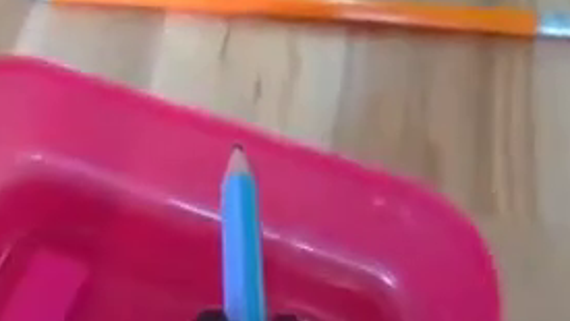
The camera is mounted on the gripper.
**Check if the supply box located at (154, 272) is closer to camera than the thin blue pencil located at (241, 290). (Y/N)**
N

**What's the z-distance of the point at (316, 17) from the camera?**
22.3 cm

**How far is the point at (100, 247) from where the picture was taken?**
16.6 cm

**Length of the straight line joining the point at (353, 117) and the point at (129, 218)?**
7.3 cm

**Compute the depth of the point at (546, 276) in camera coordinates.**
18.4 cm

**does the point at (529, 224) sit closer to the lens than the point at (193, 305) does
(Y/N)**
N

